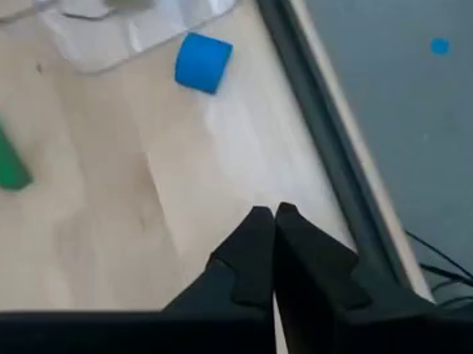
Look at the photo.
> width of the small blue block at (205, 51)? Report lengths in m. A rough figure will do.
0.03
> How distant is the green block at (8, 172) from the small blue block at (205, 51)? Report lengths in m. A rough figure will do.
0.16
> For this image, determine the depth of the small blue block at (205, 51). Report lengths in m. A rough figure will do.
0.29
